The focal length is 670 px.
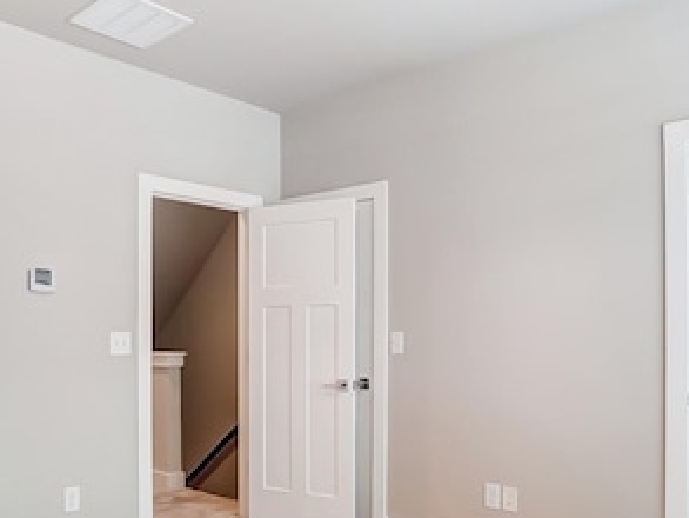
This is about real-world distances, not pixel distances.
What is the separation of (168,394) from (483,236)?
9.65ft

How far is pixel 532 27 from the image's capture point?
11.4 ft

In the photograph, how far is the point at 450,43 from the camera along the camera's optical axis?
3.64 m

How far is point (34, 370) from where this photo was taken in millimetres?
3256

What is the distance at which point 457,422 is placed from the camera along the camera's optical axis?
3.64 metres

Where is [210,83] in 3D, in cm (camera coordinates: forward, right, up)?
(413, -81, 102)

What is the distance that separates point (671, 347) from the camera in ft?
9.88

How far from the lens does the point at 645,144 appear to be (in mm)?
3209

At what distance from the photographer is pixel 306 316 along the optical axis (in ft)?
13.7

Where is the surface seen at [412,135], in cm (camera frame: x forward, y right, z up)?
(400, 38, 68)

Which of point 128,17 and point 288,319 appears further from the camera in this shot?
point 288,319

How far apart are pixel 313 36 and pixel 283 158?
50.5 inches

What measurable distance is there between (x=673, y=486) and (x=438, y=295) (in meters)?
1.49

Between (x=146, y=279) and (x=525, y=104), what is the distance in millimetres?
2218

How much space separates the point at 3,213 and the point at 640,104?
303 centimetres

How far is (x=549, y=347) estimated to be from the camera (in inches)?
133

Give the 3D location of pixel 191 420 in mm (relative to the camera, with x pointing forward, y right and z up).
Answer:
(6221, -1460, -1545)

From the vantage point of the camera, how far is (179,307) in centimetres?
650

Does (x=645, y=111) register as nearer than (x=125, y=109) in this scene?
Yes

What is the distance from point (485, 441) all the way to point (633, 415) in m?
0.76

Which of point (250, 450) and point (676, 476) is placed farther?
point (250, 450)
